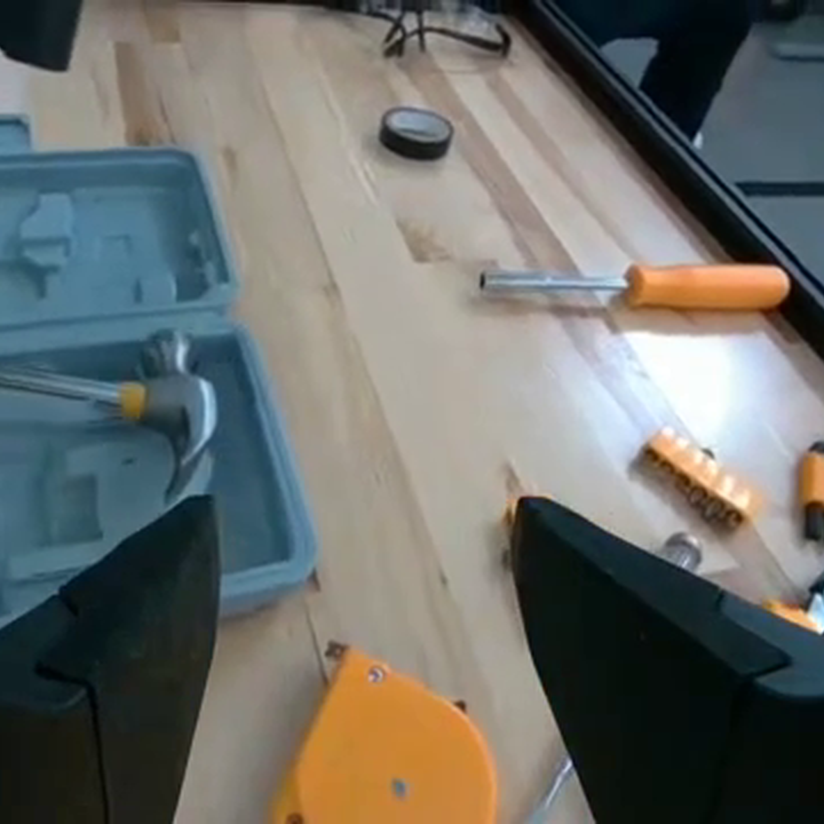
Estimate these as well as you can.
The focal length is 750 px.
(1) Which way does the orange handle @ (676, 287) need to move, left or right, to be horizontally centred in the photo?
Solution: left
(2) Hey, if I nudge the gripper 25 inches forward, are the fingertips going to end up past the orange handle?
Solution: yes
